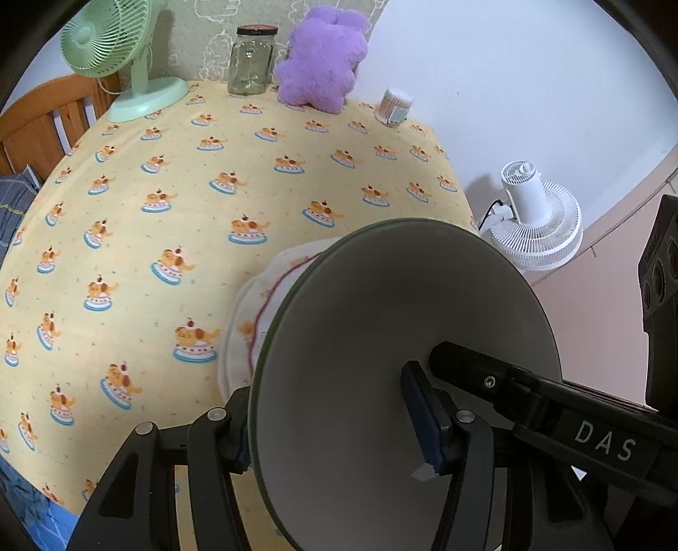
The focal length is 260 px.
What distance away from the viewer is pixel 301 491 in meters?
0.069

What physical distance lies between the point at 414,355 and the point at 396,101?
1.520 feet

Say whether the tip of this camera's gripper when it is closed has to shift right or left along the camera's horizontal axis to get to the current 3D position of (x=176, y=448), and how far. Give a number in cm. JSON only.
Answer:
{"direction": "left", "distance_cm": 5.2}

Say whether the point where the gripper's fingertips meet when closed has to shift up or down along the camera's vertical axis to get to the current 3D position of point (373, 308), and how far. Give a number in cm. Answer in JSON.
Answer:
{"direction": "up", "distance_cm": 3.0}

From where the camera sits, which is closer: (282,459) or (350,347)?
(282,459)

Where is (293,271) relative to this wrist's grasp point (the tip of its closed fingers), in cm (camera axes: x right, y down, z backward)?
(-3.3, -5.2, -4.6)

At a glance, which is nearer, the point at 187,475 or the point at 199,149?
the point at 187,475

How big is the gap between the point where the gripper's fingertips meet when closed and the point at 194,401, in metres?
0.124

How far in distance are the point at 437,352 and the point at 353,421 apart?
51 millimetres

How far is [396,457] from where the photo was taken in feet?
0.336

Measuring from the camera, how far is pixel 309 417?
88 mm

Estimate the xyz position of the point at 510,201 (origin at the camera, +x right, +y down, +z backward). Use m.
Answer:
(0.403, -0.227, -0.498)

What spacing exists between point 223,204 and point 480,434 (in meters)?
0.278

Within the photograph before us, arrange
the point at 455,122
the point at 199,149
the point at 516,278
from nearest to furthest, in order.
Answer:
the point at 516,278 → the point at 199,149 → the point at 455,122

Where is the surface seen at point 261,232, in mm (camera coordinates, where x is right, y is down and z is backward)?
(-78, -62, -239)

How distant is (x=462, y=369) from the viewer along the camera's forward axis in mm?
102

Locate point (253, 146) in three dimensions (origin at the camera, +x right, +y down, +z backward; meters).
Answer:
(-0.116, -0.196, -0.288)

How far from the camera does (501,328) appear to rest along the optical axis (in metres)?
0.105

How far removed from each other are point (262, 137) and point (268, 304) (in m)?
0.270

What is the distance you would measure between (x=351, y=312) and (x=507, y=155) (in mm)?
748

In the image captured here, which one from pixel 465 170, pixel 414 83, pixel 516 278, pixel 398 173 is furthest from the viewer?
pixel 465 170

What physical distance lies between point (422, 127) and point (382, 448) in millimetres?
595

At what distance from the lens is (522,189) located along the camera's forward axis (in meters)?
0.439

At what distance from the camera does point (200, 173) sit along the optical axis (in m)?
0.247

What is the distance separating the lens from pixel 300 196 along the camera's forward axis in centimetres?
27.3

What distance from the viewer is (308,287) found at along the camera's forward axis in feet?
0.239
